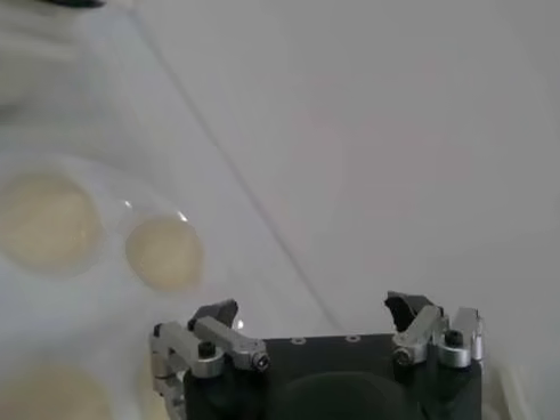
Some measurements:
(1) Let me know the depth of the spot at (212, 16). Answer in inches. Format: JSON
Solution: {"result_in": 24}
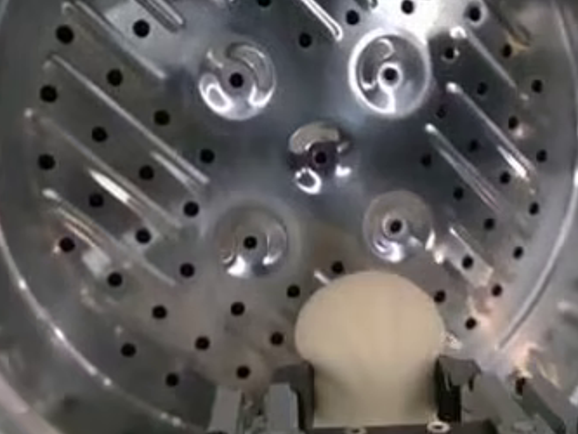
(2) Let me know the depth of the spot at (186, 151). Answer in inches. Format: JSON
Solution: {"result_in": 10}
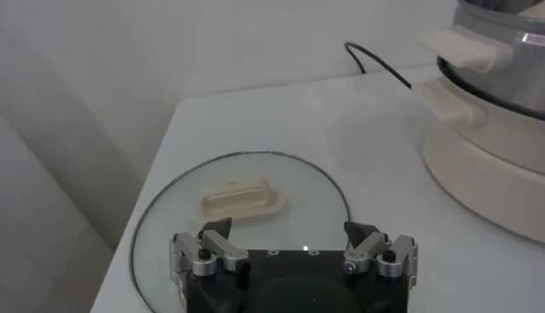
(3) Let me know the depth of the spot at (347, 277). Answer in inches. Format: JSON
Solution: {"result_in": 6}
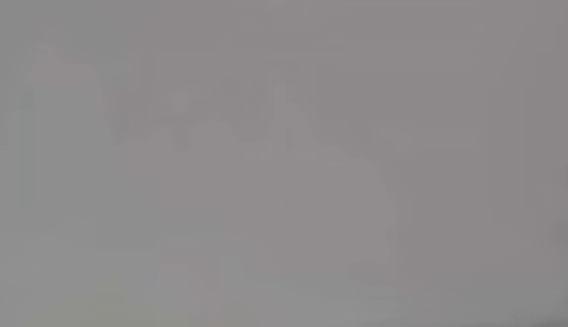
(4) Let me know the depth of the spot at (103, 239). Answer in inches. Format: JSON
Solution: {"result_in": 26}
